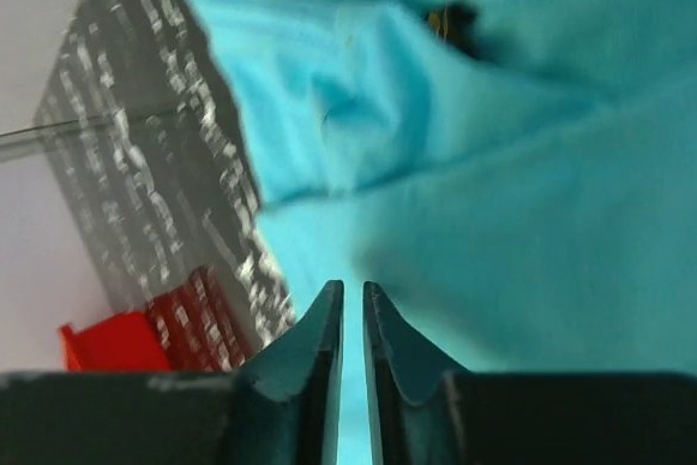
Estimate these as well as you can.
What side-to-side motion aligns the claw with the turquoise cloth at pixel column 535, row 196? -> 4.4cm to the right
